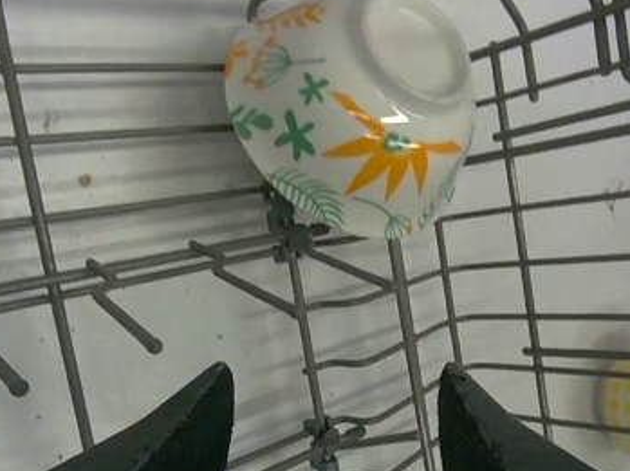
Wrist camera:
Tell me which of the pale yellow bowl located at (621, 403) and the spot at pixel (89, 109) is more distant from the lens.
pale yellow bowl located at (621, 403)
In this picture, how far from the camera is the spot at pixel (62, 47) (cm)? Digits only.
30.1
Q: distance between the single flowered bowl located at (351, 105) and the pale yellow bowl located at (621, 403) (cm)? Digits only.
37.2
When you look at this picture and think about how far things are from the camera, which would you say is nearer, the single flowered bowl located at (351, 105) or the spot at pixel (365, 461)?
single flowered bowl located at (351, 105)
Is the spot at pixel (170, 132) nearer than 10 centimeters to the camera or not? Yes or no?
No.
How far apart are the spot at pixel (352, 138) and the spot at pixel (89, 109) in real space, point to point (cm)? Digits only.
11.5
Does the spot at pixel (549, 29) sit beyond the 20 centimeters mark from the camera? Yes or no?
Yes.
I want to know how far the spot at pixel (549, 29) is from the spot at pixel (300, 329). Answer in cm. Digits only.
18.8
